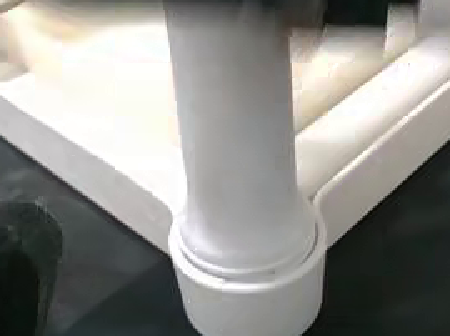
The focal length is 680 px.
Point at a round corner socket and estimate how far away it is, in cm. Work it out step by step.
Pixel: (257, 313)
Edge pixels: (180, 289), (324, 277)
Apparent size = √((324 − 180)² + (289 − 277)²) = 144 px
Real size ≈ 4.9 cm
Depth = focal length × real size / apparent size = 680 × 4.9 / 144 = 23.1 cm
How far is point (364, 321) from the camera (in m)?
0.257
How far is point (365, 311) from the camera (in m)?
0.261
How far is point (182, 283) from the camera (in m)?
0.235
